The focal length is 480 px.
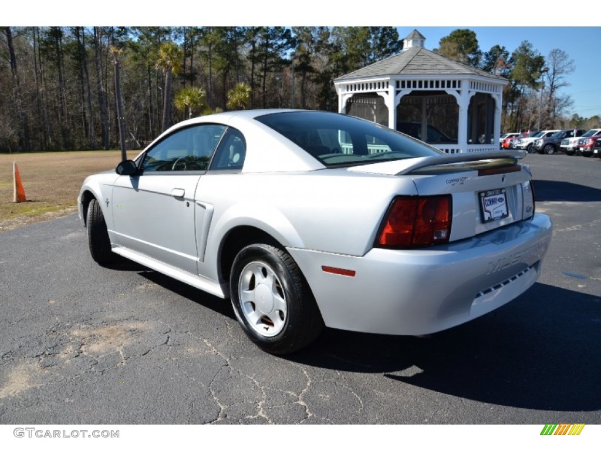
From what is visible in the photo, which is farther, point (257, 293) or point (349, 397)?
point (257, 293)

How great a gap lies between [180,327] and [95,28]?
60519 millimetres

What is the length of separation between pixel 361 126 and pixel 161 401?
2.54 meters

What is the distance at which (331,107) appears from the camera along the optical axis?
202 ft

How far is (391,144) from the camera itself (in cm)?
375

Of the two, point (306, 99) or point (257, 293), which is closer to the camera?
point (257, 293)

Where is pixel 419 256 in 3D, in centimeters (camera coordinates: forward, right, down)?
(243, 61, 16)

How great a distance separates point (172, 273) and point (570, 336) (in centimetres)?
302

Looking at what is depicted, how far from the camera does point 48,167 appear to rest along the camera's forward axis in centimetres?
2433

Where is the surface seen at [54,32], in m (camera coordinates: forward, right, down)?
(56.97, -29.43, -23.12)

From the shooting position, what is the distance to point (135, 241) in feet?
14.1

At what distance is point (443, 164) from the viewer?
2807 mm

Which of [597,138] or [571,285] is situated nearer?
[571,285]

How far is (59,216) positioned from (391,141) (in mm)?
7432

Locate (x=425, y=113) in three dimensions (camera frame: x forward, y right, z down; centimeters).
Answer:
(1548, 405, -365)

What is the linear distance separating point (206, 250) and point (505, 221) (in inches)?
79.9

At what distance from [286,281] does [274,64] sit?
6210cm

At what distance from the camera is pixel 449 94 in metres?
13.5

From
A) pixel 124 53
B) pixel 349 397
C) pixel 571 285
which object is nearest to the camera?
pixel 349 397

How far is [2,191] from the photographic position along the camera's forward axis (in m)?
13.5

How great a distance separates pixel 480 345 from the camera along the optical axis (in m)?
3.27

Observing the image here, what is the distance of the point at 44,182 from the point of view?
1641 centimetres

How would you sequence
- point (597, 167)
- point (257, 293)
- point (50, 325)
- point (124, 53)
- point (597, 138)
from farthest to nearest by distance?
point (124, 53)
point (597, 138)
point (597, 167)
point (50, 325)
point (257, 293)
